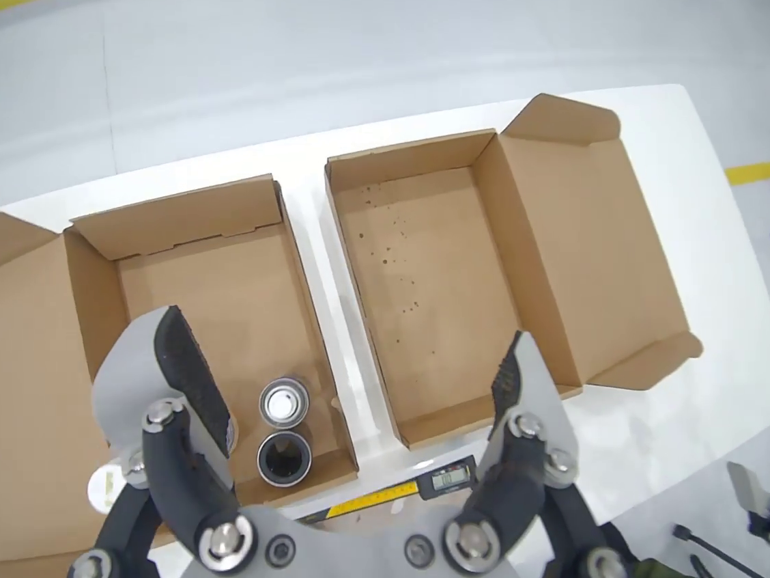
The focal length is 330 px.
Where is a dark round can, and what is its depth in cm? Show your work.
Location: (284, 453)
Edge pixels: (257, 459), (311, 459)
Size in the image = 311 - 257 = 54 px
True size ≈ 5.0 cm
Distance = focal length × true size / size in the image = 330 × 5.0 / 54 = 30.6 cm
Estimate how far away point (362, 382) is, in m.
0.393
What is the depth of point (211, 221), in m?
0.359
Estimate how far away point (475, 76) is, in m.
1.380
